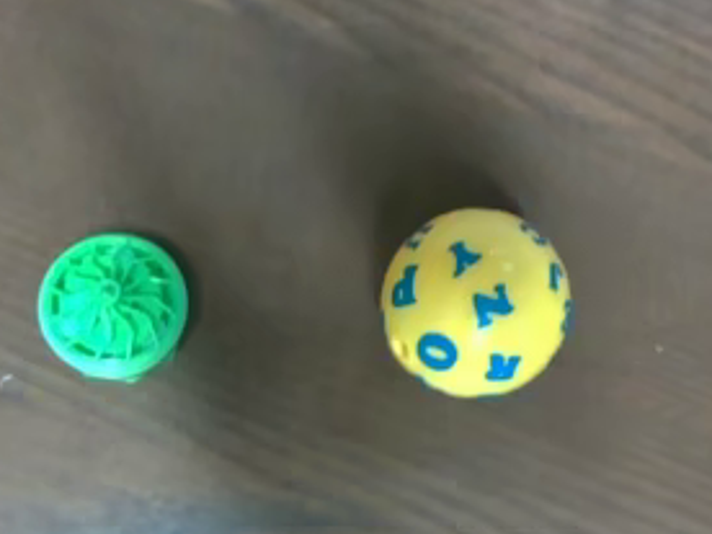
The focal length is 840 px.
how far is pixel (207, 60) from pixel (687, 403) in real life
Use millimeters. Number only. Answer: 238
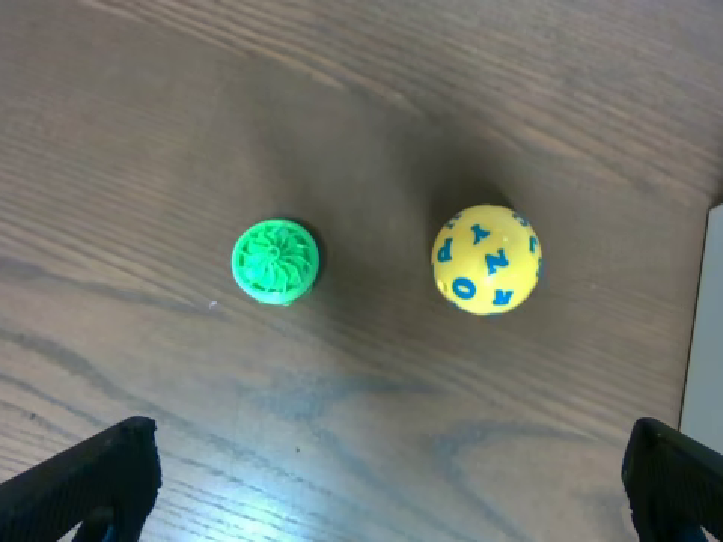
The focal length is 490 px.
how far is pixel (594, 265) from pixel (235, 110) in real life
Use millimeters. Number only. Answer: 273
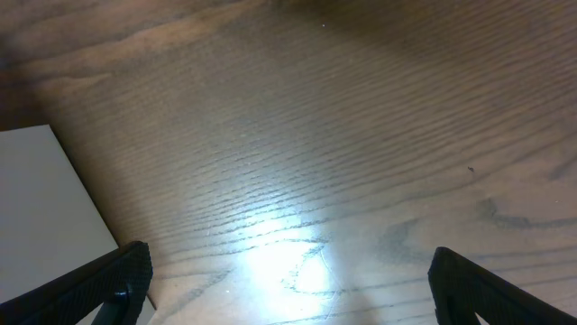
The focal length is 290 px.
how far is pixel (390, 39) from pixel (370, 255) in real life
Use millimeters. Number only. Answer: 167
